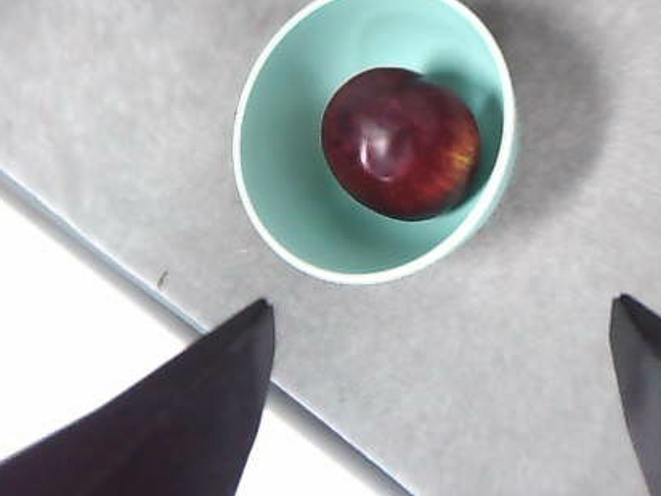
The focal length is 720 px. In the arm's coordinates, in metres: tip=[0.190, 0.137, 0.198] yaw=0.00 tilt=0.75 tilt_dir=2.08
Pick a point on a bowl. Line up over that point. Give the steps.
Bowl: pixel (286, 199)
Where the gripper would land: (629, 338)
Offset right in the image ≈ -0.131 m
Offset up in the image ≈ 0.056 m
Image right, in the arm's axes = (cos(yaw), sin(yaw)) = (cos(0.00), sin(0.00)) = (1.000, 0.000)
Image up, in the arm's axes = (-sin(yaw), cos(yaw)) = (0.000, 1.000)
Move = offset right * image right + offset up * image up = -0.131 * (1.000, 0.000) + 0.056 * (0.000, 1.000) = (-0.131, 0.056) m
New position = tip + move = (0.190, 0.137) + (-0.131, 0.056) = (0.059, 0.193) m
Length of the move = sqrt((-0.131)^2 + 0.056^2) = 0.142 m
Lined up already (within 0.02 m)? 0.142 >= 0.02, so no
